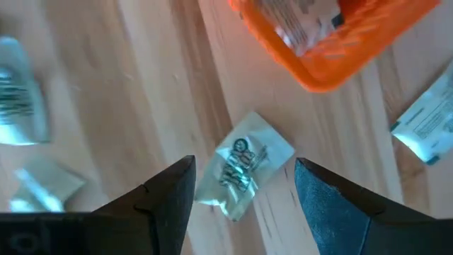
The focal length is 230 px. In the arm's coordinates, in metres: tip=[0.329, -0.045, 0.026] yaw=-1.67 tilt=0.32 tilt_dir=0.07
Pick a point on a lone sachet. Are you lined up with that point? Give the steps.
Lone sachet: at (241, 173)
Spot straight below the gripper: (247, 160)
Error right in the picture ≈ -0.004 m
Error up in the picture ≈ -0.007 m
Picture right, in the arm's axes = (cos(yaw), sin(yaw)) = (cos(-1.67), sin(-1.67)) = (-0.099, -0.995)
Picture up, in the arm's axes = (-sin(yaw), cos(yaw)) = (0.995, -0.099)
Move = error right × picture right + error up × picture up = -0.004 × (-0.099, -0.995) + (-0.007) × (0.995, -0.099) = (-0.007, 0.005) m
Target = tip + move = (0.329, -0.045) + (-0.007, 0.005) = (0.322, -0.040) m
Length of the move = √((-0.007)² + 0.005²) = 0.009 m
Lined up (within 0.02 m)? 0.009 < 0.02, so yes
